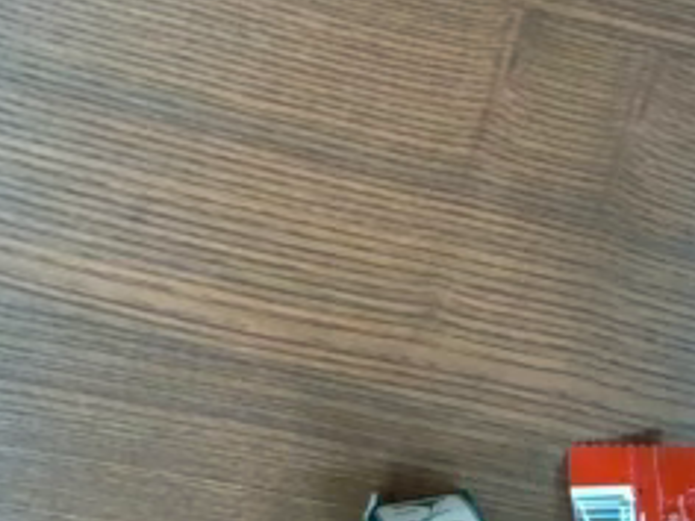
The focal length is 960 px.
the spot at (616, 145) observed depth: 244 mm
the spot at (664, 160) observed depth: 245 mm
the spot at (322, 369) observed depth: 243 mm
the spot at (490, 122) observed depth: 239 mm
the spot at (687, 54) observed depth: 242 mm
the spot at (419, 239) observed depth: 241 mm
